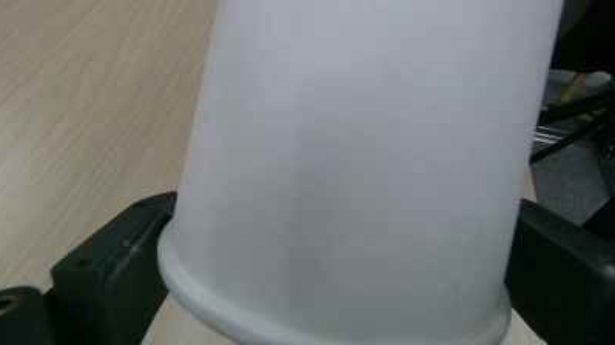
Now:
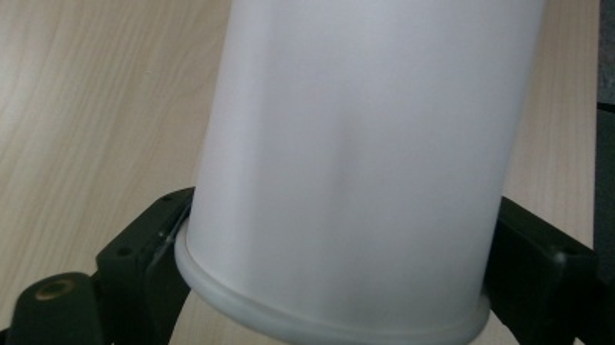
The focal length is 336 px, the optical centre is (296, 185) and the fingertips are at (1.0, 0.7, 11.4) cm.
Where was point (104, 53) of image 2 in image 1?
[101, 145]
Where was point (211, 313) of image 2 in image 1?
out of view
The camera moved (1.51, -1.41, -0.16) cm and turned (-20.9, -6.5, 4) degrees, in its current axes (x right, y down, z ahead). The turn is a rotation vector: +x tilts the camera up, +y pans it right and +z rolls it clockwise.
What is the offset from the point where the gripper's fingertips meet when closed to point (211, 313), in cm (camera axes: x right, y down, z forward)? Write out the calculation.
Same point in image 1: out of view, so can't triangulate
Estimated depth ~ 18.9 cm
Right of the camera = (x - centre x) * depth / focal length = (211 - 296) * 18.9 / 336 = -4.8 cm
Down from the camera = (y - centre y) * depth / focal length = (313 - 185) * 18.9 / 336 = 7.2 cm
Offset = (right, down, depth) - fingertips = (-4.8, 7.2, 18.9) - (1.0, 0.7, 11.4) = (-5.8, 6.5, 7.5) cm
If I closed now, would that point be between the fingertips? no
